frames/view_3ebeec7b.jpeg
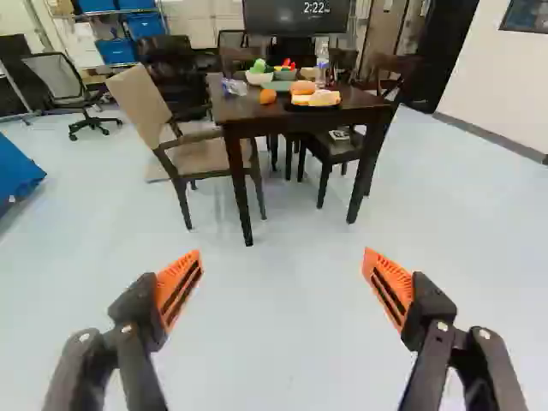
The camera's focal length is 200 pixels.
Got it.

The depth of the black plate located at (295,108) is 837 mm.
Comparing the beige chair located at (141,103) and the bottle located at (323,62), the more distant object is the bottle.
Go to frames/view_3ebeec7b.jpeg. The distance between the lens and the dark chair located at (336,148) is 1217 mm.
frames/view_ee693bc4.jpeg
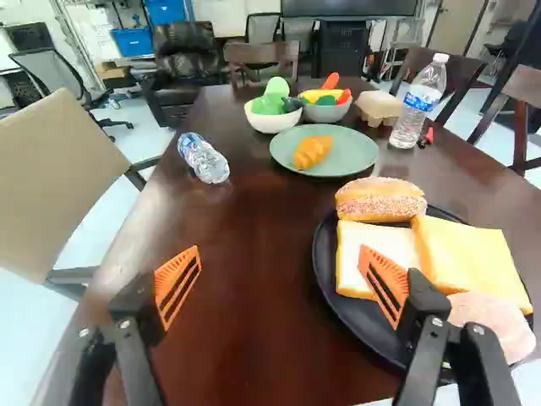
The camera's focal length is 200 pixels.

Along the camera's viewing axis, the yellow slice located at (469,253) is 234 mm out.
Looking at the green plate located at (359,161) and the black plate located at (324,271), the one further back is the green plate.
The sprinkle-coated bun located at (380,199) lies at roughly 277 mm from the camera.
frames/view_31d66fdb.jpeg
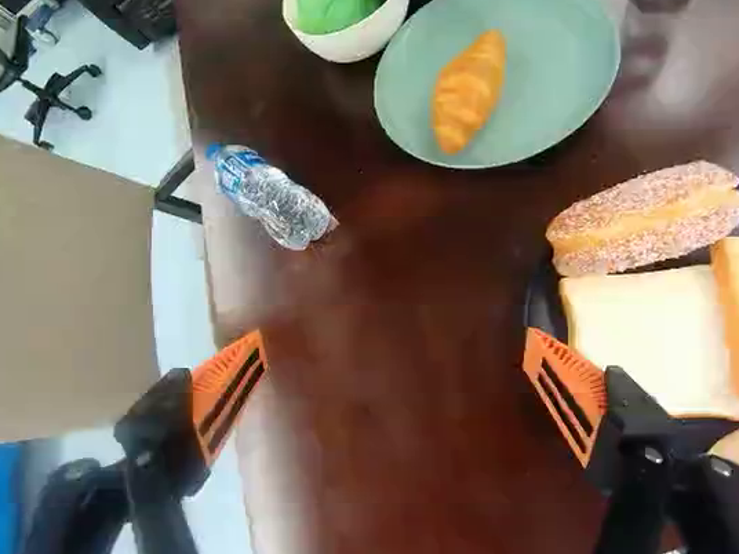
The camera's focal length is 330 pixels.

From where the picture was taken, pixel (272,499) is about 319 mm away.
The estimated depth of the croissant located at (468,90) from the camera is 315 mm.
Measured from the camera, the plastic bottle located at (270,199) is 349 mm away.
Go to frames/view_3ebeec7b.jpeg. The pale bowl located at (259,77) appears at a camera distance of 1126 mm.
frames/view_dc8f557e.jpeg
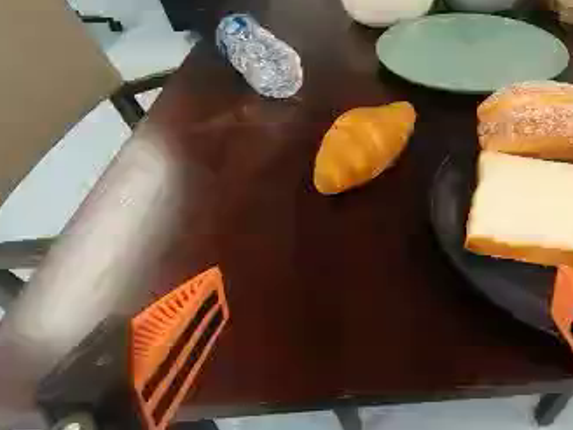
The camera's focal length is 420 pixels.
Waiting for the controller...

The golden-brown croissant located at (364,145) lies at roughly 348 mm from the camera.
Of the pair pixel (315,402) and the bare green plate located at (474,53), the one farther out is the bare green plate located at (474,53).
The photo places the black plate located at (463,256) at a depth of 280 mm.
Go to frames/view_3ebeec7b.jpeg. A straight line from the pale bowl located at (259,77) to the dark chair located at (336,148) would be 586 mm long.
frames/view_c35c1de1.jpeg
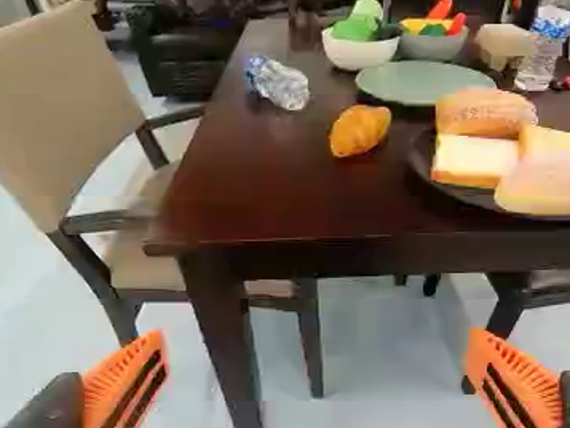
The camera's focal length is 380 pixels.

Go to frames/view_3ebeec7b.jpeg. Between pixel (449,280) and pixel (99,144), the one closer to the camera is pixel (449,280).
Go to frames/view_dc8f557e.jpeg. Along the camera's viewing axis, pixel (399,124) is 368 mm out.
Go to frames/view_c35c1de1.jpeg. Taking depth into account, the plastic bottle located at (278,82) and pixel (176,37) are 2295 mm apart.
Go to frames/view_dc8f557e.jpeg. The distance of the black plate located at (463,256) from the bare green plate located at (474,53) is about 363 mm.
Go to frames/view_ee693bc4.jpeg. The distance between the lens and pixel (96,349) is 99 mm.
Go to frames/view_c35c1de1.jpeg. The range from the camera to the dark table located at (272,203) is 430 mm.
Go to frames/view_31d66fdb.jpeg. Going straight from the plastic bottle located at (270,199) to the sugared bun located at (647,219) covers 326 mm.
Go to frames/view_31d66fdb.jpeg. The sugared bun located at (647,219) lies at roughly 207 mm from the camera.
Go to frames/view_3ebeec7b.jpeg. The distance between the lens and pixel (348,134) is 1369 mm.
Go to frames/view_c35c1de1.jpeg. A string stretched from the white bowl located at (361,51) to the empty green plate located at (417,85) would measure 142 mm.
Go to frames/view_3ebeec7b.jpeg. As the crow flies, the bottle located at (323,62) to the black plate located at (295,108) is 453 mm.
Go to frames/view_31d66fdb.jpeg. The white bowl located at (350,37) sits 380 mm from the camera.
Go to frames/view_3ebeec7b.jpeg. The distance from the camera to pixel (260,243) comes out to 1216 mm.
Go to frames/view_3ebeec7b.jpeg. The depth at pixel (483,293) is 1001 mm.
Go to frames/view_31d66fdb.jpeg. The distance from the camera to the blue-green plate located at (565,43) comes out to 324 mm.
